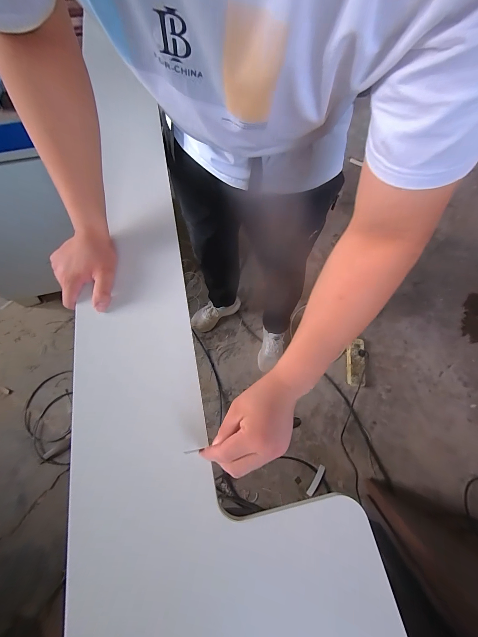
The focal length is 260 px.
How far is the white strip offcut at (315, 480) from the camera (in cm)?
107.6
